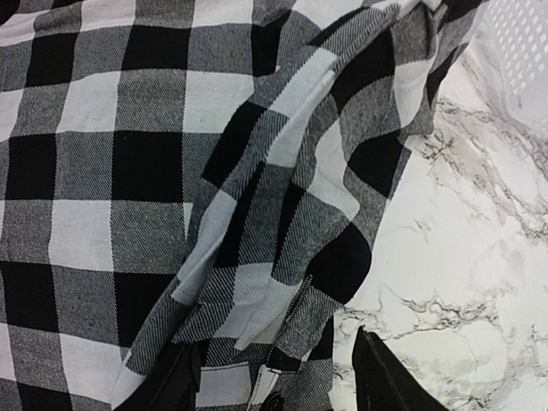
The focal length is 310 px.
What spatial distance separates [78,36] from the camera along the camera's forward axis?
15.9 cm

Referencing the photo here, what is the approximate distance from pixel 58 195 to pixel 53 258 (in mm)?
35

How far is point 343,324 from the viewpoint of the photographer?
166 mm

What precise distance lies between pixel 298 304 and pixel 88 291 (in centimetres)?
11.0

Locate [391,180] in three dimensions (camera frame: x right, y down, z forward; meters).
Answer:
(0.071, -0.015, 0.175)

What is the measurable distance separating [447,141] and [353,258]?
13.1 cm

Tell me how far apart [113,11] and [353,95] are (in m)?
0.172

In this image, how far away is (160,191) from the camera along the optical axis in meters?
0.156

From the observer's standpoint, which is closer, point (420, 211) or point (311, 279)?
point (311, 279)

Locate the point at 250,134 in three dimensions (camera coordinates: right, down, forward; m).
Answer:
(-0.009, -0.028, 0.118)

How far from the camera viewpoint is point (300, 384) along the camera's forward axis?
137 mm

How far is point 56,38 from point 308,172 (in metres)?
0.199

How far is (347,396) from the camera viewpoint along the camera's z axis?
0.159m

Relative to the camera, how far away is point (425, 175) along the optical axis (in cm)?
19.1

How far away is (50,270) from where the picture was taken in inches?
5.39

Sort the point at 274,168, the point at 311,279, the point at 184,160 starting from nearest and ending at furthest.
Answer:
1. the point at 274,168
2. the point at 311,279
3. the point at 184,160

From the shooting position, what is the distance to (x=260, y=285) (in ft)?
0.378

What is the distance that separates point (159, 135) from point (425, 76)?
146 mm

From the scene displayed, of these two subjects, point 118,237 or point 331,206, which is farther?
point 118,237

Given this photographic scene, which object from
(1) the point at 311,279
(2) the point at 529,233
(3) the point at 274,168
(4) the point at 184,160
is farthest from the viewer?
(2) the point at 529,233

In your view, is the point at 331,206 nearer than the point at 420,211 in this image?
Yes

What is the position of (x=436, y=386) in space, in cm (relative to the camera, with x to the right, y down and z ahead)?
(11.5, 12.7, 17.0)

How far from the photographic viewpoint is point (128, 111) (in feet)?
0.523
